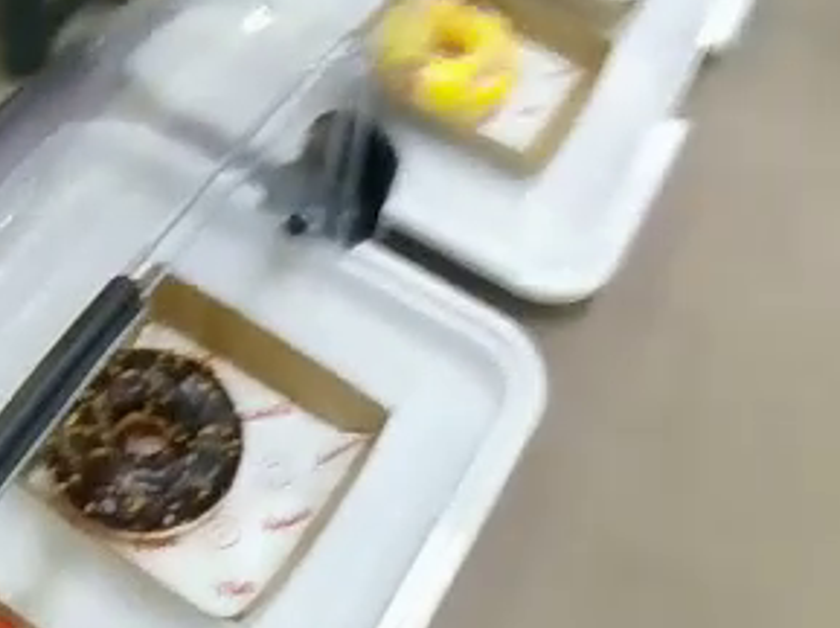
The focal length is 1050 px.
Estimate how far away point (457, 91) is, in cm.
60.0
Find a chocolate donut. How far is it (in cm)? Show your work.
Position in the image: (146, 446)
Opposite edges: (92, 521), (210, 373)
Size in pixels = √((210 - 92)² + (521 - 373)²) = 189 px
Physical size ≈ 9.0 cm
Depth = focal length · physical size / size in pixels = 1050 · 9.0 / 189 = 50.0 cm
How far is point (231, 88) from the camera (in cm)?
37.9
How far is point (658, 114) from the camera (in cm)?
65.1
